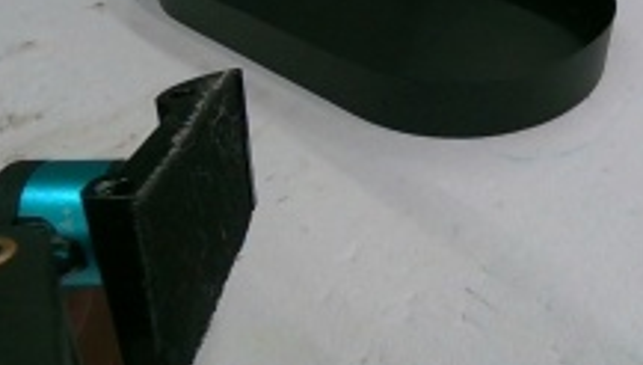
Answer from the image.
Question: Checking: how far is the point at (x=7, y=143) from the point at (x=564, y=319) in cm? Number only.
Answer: 25.3

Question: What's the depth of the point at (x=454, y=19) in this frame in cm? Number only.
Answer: 35.0

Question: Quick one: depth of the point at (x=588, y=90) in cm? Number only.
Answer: 28.3

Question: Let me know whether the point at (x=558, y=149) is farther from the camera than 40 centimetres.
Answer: no

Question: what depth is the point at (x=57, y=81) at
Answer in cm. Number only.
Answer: 34.8

